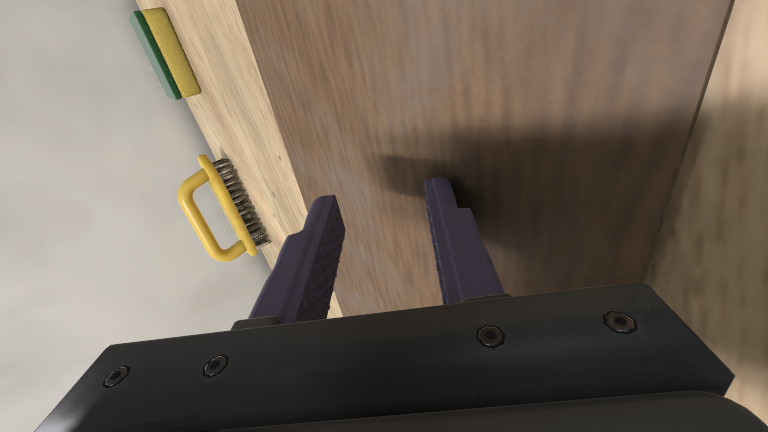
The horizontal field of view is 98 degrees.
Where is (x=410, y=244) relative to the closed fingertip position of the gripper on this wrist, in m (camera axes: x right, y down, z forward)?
(0.016, 0.021, 0.041)

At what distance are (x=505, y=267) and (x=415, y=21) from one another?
0.335 ft

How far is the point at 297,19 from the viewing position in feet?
0.580

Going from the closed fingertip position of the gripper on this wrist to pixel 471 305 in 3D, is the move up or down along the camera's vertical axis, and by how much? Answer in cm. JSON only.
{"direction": "down", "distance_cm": 2.1}

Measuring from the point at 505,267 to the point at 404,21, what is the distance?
0.344ft

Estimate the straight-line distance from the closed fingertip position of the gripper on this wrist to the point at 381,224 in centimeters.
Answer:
5.8

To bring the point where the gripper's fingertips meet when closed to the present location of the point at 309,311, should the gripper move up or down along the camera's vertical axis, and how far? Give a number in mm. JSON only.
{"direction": "down", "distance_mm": 32}

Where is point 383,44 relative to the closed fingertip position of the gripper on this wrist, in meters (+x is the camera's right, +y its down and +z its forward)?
(0.000, -0.066, -0.016)

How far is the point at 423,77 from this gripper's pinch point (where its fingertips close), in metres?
0.056

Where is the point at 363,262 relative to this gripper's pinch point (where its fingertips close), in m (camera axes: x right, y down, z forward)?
(-0.016, 0.041, 0.109)

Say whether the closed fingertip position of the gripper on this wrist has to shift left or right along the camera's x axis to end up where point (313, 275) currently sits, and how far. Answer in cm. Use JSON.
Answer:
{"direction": "left", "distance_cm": 2.2}

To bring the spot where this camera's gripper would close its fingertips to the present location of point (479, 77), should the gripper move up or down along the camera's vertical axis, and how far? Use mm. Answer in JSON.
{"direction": "up", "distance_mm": 41}

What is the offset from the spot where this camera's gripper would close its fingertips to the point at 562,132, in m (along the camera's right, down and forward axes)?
(0.053, -0.020, -0.055)

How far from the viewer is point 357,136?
18.4 centimetres

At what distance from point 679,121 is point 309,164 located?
218 millimetres

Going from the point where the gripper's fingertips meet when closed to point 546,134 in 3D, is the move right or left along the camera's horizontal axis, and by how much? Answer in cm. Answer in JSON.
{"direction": "right", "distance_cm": 5.0}

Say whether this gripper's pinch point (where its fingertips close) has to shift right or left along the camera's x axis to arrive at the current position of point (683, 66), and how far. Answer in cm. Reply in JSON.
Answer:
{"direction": "right", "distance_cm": 6.5}

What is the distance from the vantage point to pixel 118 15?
472 millimetres

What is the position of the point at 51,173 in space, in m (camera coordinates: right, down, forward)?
(-0.451, -0.058, 0.455)

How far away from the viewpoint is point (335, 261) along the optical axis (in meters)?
0.131
